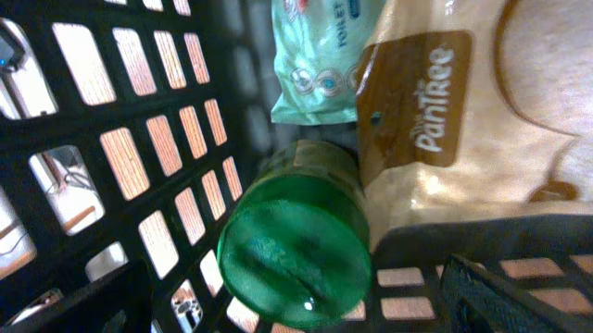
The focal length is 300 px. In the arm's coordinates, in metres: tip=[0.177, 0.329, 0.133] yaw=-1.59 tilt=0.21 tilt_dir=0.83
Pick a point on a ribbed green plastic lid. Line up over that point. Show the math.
Ribbed green plastic lid: pixel (295, 260)
Going straight down, the gripper lands at: (303, 239)
Gap right in the picture ≈ -0.003 m
Gap up in the picture ≈ -0.009 m
Picture right, in the arm's axes = (cos(yaw), sin(yaw)) = (cos(-1.59), sin(-1.59)) = (-0.019, -1.000)
Picture up, in the arm's axes = (-sin(yaw), cos(yaw)) = (1.000, -0.019)
Move = gap right × picture right + gap up × picture up = -0.003 × (-0.019, -1.000) + (-0.009) × (1.000, -0.019) = (-0.009, 0.003) m
New position = tip + move = (0.177, 0.329) + (-0.009, 0.003) = (0.168, 0.332) m
Length of the move = √((-0.009)² + 0.003²) = 0.009 m
Already lined up (within 0.02 m)? 0.009 < 0.02, so yes
